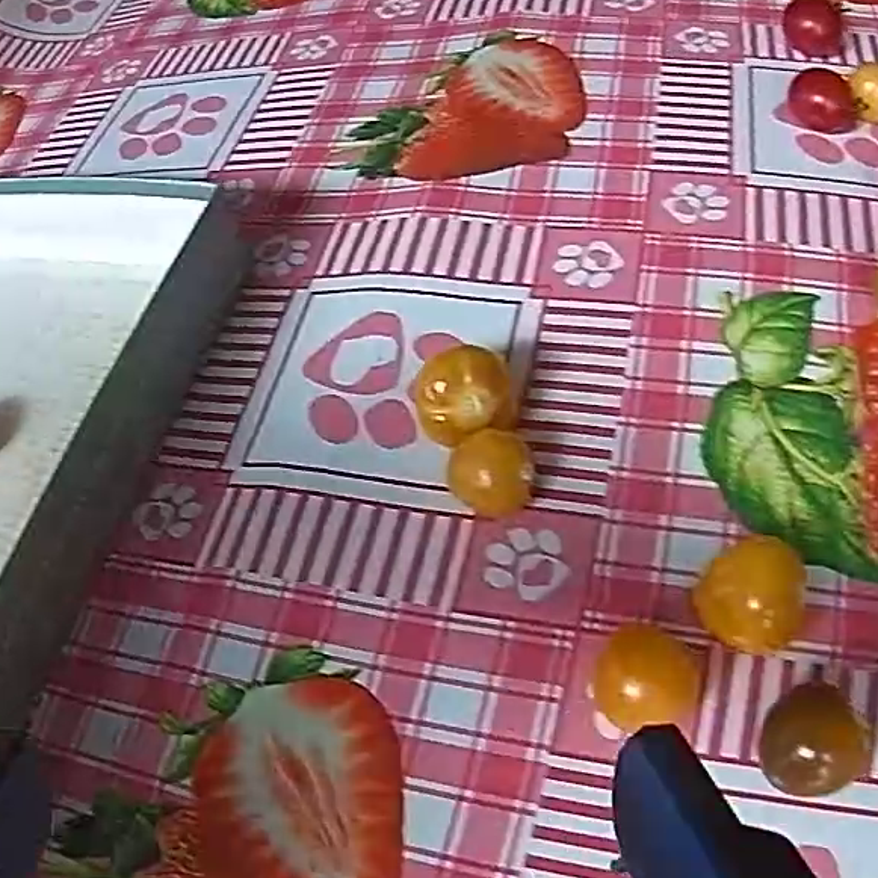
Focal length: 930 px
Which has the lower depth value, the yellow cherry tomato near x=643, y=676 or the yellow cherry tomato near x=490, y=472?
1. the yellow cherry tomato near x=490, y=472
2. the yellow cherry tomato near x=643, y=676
2. the yellow cherry tomato near x=643, y=676
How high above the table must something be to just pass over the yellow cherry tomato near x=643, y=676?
1.7 centimetres
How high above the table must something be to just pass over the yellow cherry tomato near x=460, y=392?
2.2 centimetres
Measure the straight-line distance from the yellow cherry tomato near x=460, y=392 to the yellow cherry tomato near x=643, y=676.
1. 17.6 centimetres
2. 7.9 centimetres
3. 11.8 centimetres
2. 7.9 centimetres
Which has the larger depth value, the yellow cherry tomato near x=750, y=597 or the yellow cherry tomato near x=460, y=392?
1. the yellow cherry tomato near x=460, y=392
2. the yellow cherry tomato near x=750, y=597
1. the yellow cherry tomato near x=460, y=392
